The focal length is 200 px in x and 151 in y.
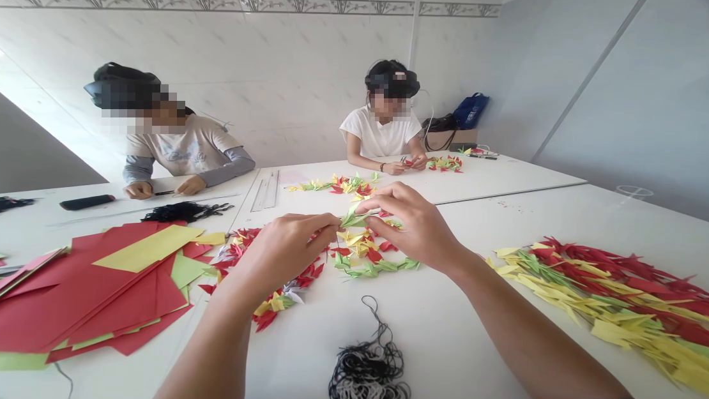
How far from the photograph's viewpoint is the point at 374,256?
42.9cm

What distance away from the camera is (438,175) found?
856 mm

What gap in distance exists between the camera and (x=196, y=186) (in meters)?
0.788

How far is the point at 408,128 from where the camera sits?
1056 mm

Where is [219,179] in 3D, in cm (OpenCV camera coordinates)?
(-55.7, -10.6, 87.0)

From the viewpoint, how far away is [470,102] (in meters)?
1.741

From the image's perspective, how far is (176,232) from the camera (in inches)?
21.85

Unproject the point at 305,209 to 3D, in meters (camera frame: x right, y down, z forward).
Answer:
(-0.151, 0.043, 0.636)

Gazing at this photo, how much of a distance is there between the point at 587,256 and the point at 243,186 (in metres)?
1.067

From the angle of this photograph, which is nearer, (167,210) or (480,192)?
(167,210)

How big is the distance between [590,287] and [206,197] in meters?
1.096

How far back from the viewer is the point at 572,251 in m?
0.416

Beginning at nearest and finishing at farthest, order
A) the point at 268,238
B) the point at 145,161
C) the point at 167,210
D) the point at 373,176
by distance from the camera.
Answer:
the point at 268,238, the point at 167,210, the point at 373,176, the point at 145,161

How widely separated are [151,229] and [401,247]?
2.276 ft

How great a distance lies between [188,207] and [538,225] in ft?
3.433

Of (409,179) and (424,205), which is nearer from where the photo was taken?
(424,205)

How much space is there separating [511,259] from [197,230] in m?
0.784

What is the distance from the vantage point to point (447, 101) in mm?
1904

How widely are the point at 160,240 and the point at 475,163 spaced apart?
47.13 inches

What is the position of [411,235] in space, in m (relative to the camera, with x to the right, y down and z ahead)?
(0.059, 0.050, 0.204)

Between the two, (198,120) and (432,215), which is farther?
(198,120)

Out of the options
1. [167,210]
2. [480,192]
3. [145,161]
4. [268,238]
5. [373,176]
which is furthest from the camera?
[145,161]

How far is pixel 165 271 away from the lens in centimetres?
43.9
